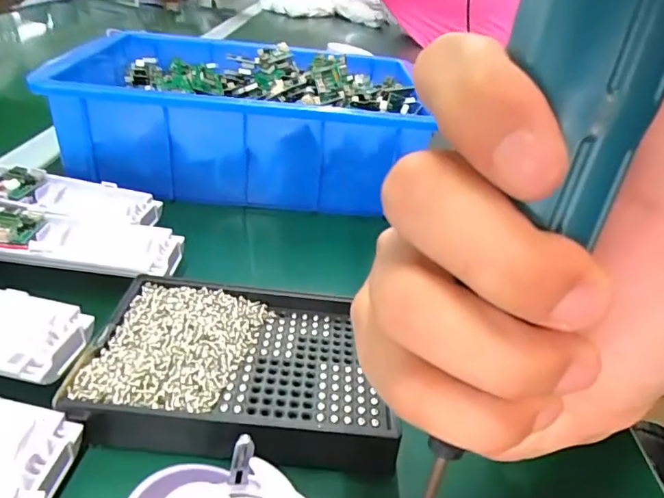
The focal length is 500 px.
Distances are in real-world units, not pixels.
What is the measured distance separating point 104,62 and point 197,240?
0.701 feet

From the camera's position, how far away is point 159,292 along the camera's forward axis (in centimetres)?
26.1

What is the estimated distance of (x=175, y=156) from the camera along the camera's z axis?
1.197ft

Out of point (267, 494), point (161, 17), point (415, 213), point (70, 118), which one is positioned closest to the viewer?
point (415, 213)

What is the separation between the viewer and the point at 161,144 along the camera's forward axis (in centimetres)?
35.8

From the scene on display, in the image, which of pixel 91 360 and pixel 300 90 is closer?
pixel 91 360

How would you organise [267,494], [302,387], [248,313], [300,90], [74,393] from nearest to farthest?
[267,494]
[74,393]
[302,387]
[248,313]
[300,90]

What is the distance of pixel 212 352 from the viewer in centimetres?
23.4

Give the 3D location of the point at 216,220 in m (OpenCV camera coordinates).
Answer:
(-0.088, -0.022, 0.385)

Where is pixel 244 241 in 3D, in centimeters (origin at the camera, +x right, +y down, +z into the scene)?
(-6.6, -0.6, 38.0)

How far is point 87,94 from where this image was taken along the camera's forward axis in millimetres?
331

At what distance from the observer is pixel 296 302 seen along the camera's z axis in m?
0.27

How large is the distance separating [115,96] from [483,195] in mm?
302

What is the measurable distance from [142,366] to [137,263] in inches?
3.97

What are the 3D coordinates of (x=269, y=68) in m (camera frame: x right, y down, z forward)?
(-0.059, -0.170, 0.472)

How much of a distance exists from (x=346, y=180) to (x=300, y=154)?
0.133ft

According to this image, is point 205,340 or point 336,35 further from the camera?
point 336,35

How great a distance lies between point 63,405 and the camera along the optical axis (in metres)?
0.20

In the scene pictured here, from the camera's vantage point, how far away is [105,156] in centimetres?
36.4

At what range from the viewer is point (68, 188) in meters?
0.34

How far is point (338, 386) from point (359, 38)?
3.687ft

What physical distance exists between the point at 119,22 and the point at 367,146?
43.01 inches

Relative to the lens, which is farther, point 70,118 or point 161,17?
point 161,17
